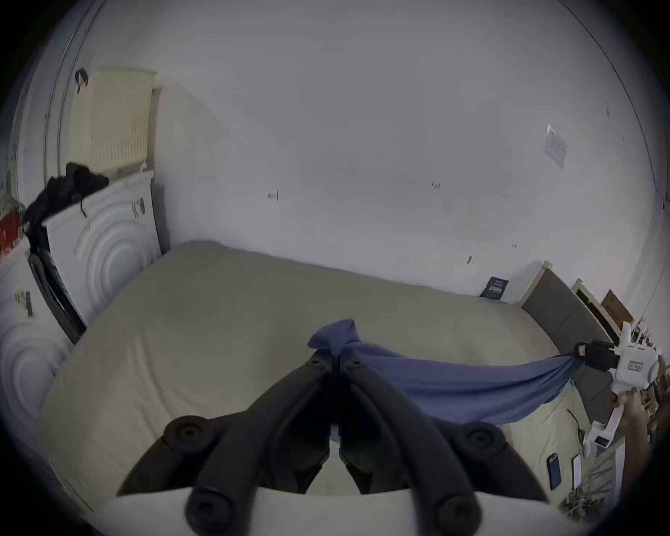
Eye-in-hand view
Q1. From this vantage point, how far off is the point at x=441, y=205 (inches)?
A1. 30.7in

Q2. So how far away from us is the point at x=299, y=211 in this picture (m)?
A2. 0.831m

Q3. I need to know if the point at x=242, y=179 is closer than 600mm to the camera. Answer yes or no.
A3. No

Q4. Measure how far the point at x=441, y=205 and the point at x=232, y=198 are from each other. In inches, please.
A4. 35.7in

